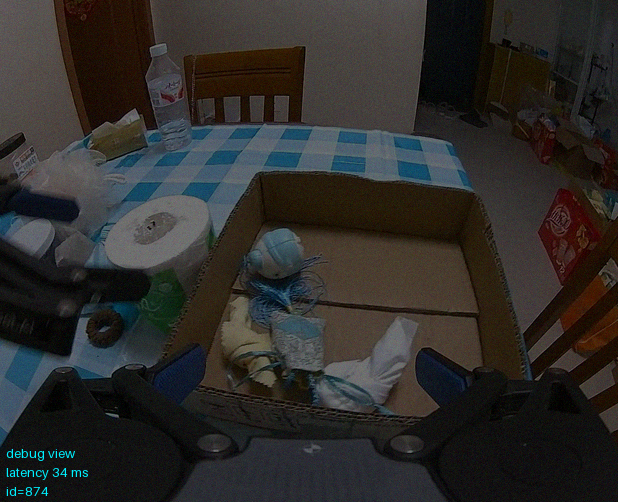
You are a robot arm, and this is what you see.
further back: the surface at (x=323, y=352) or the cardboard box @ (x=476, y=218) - the cardboard box @ (x=476, y=218)
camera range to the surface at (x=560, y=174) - 211 centimetres
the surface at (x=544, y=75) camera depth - 243 centimetres
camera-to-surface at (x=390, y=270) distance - 33 centimetres
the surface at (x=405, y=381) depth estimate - 24 centimetres
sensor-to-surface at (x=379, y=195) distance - 35 centimetres
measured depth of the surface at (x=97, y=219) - 40 centimetres
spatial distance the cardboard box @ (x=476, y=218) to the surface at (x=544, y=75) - 368 centimetres
